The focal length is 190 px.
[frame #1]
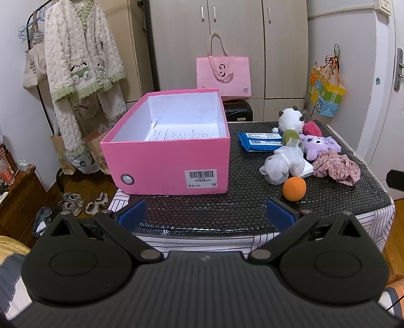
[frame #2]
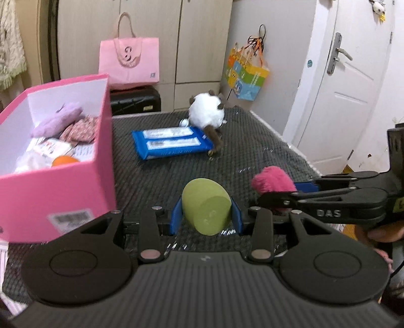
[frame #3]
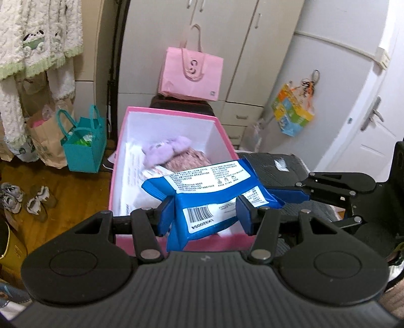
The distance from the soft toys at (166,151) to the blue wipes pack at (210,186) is 21.4 cm.
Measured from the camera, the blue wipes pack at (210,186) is 17.4 cm away.
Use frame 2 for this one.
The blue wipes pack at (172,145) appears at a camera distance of 30.9 cm.
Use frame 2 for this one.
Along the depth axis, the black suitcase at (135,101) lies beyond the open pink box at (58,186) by 73.0 cm.
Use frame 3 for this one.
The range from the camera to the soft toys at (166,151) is 36.9 cm.
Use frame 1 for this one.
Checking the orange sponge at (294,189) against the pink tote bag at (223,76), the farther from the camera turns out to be the pink tote bag.
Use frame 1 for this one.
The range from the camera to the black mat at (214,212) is 28.5 cm.
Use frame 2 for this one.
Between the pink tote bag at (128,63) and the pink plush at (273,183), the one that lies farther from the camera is the pink tote bag.
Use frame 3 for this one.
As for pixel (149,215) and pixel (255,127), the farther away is pixel (255,127).
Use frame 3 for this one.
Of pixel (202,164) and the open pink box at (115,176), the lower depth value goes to the open pink box at (115,176).
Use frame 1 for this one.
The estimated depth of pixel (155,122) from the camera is 54.2 cm.
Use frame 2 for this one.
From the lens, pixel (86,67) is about 79.2 cm away.
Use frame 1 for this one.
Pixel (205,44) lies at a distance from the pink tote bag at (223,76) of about 23.9 cm.
